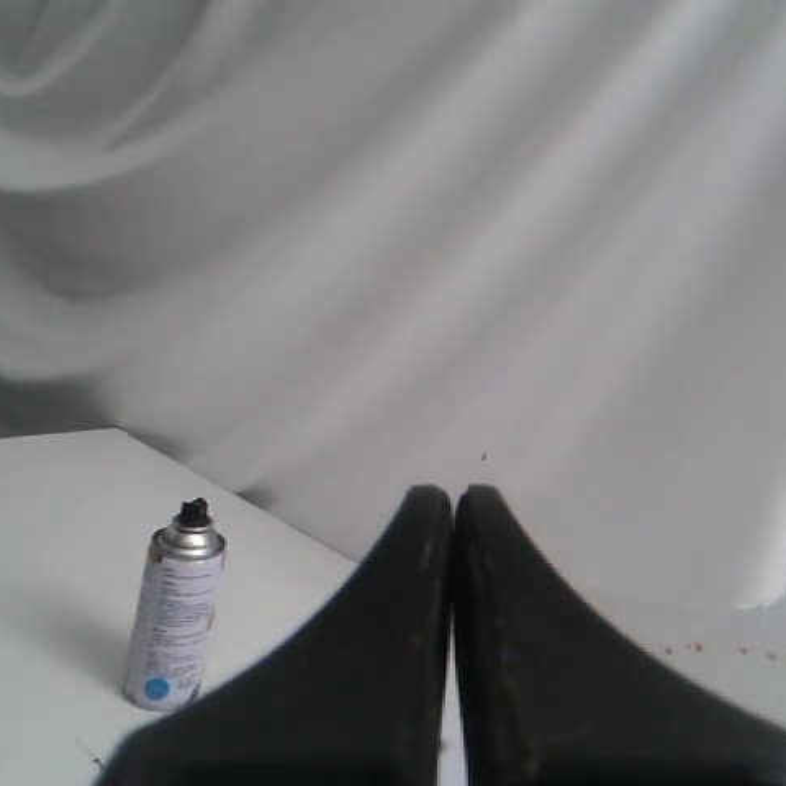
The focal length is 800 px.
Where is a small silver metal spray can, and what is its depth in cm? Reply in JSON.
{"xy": [185, 552], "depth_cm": 61.0}
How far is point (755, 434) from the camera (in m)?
0.664
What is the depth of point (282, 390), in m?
1.015
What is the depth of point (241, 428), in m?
1.065
